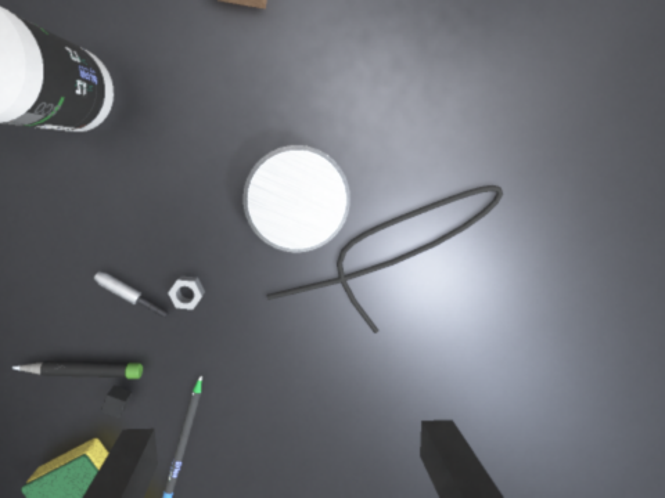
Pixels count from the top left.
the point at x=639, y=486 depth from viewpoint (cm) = 46.1
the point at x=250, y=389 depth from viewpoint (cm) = 40.1
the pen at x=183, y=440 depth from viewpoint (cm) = 39.7
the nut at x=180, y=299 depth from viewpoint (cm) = 36.7
